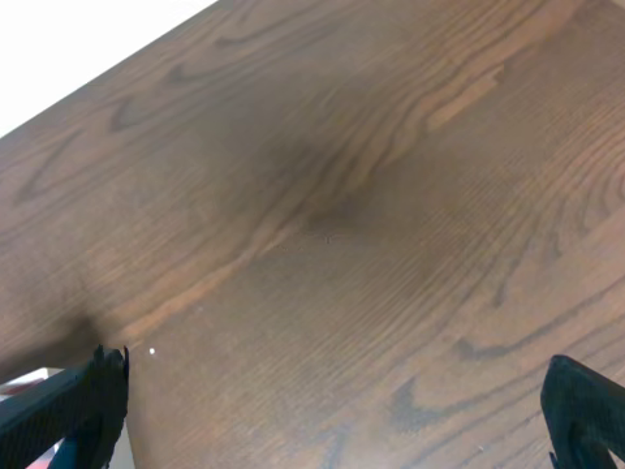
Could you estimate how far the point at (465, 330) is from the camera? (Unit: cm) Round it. 37 centimetres
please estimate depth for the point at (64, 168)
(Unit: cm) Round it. 52 centimetres
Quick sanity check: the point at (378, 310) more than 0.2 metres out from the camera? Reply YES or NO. YES
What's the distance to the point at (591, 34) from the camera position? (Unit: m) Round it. 0.46 metres
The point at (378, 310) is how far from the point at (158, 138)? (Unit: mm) 328 millimetres
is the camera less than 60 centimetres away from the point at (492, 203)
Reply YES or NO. YES
